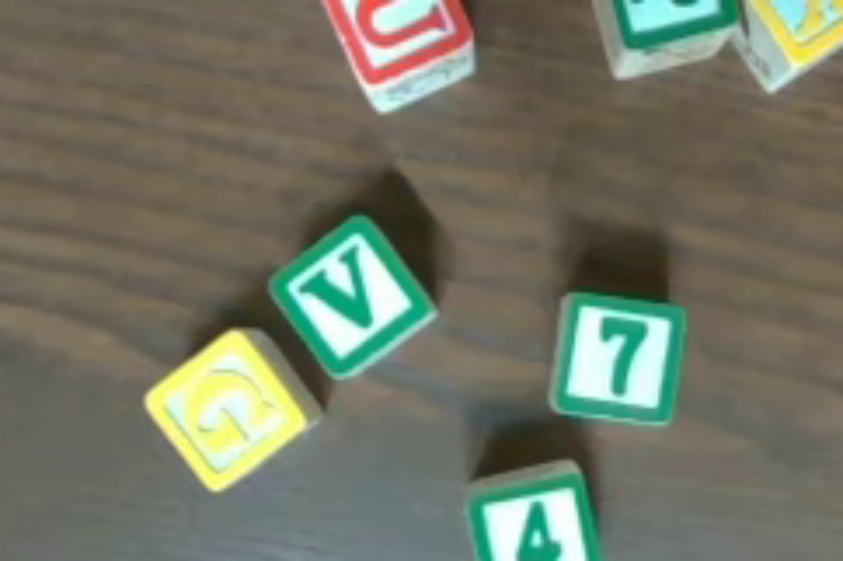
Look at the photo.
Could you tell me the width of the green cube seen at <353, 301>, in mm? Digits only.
31
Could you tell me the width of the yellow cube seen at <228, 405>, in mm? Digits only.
33
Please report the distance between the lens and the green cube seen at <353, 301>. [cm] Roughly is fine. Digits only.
28
